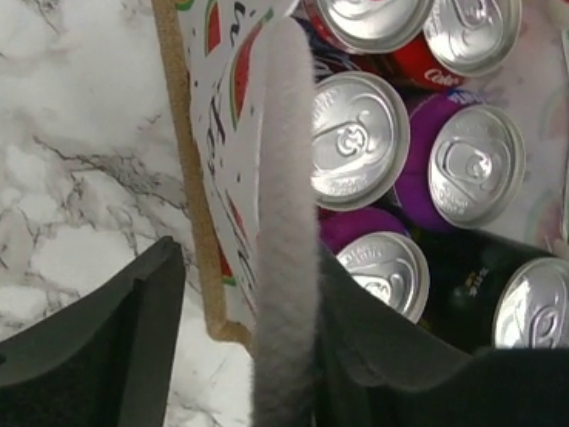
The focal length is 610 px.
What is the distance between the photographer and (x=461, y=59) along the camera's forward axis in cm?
24.3

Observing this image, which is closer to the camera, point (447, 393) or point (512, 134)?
point (447, 393)

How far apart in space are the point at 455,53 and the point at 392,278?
9.5cm

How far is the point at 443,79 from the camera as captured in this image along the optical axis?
0.820ft

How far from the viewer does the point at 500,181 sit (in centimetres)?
26.7

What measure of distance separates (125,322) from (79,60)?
229 millimetres

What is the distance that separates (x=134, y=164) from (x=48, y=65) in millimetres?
65

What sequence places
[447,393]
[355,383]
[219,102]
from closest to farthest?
[447,393] → [355,383] → [219,102]

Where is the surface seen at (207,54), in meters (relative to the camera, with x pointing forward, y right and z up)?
(0.273, -0.036, 0.073)

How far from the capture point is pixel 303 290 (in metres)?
0.102

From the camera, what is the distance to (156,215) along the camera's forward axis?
325 mm

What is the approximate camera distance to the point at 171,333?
0.474ft

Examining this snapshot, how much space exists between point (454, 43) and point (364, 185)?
0.068m

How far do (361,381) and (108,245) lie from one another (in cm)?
27.1

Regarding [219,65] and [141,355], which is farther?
[219,65]

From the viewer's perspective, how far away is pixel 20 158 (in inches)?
11.36

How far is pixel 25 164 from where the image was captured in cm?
29.0

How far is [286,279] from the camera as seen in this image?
0.335ft

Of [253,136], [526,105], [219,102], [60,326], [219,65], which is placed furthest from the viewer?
[526,105]

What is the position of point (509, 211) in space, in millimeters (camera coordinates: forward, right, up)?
(294, 108, 1)

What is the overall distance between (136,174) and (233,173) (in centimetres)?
11.6

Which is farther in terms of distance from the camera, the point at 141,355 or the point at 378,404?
the point at 141,355

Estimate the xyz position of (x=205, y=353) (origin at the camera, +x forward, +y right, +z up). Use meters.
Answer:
(0.358, -0.046, -0.081)
